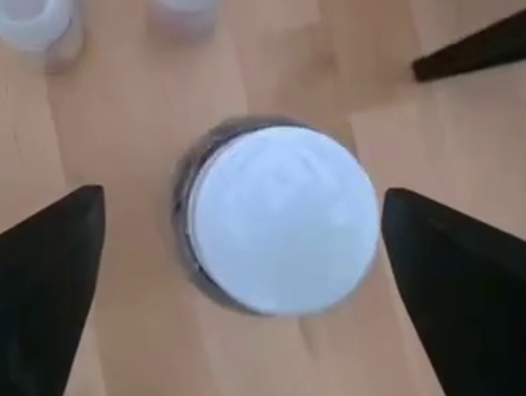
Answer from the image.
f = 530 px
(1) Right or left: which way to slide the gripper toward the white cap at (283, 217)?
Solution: Right
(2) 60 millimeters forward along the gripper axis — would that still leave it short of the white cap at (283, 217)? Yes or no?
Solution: No
